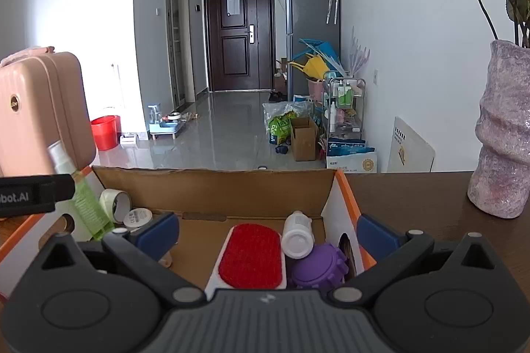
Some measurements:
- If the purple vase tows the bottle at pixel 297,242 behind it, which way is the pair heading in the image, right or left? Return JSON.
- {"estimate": "right"}
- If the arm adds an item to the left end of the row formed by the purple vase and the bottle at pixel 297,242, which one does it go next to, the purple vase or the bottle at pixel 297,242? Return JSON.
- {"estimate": "the bottle"}
